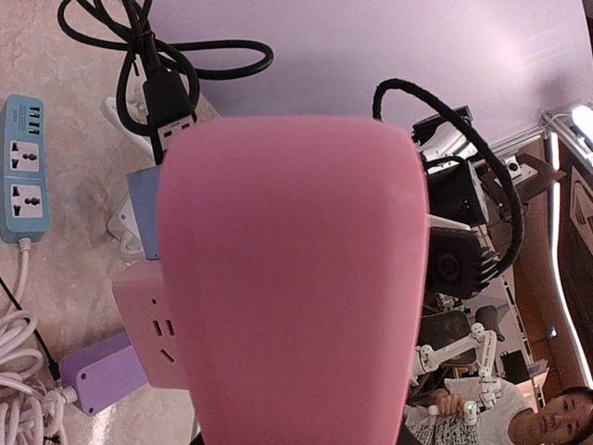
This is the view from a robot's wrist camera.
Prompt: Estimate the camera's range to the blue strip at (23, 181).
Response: 0.237 m.

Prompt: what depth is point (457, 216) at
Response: Around 0.245 m.

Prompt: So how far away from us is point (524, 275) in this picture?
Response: Around 4.292 m.

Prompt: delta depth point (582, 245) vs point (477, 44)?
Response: 2.322 m.

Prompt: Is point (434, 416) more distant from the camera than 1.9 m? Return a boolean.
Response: False

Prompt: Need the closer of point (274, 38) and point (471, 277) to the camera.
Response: Pretty sure it's point (471, 277).

